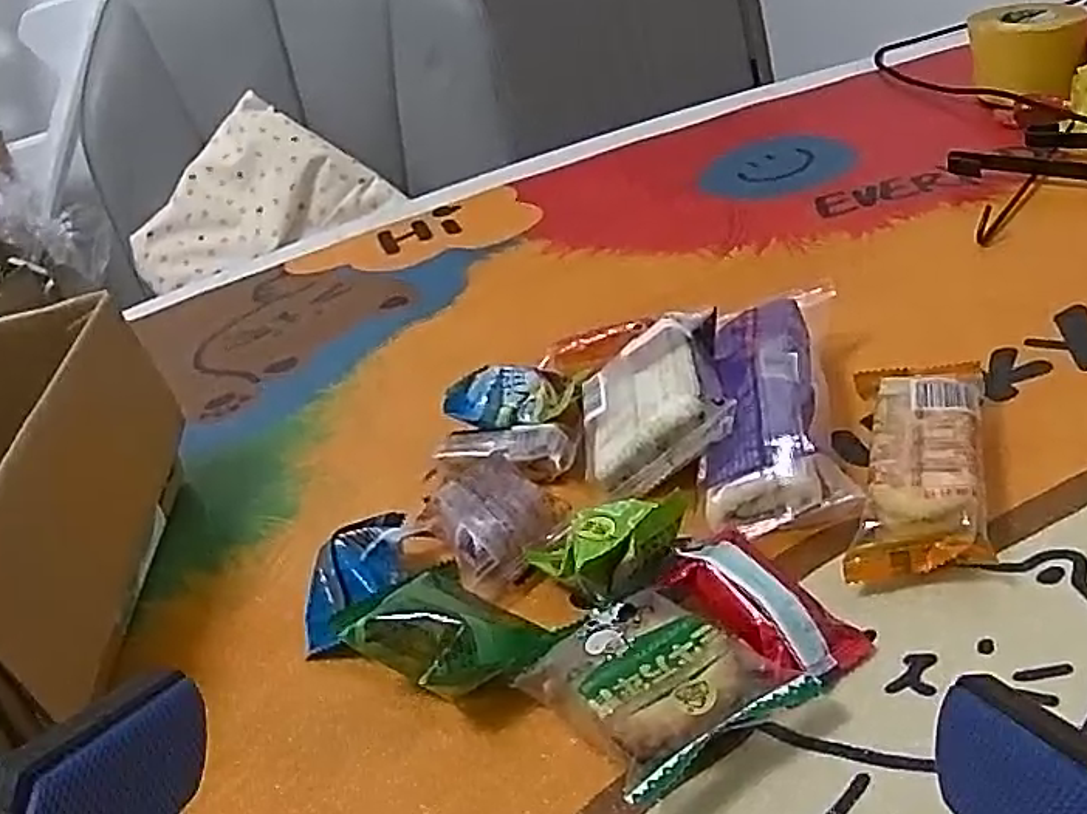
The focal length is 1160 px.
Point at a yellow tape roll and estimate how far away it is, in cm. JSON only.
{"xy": [1032, 48], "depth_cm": 65.1}
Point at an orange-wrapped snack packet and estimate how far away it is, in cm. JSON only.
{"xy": [928, 516], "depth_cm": 36.5}
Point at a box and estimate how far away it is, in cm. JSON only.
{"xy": [42, 446], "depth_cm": 40.4}
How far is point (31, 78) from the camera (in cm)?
190.4
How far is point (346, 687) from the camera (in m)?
0.396
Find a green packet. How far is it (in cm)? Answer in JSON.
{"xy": [437, 635], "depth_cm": 36.2}
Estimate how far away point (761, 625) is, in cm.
35.0
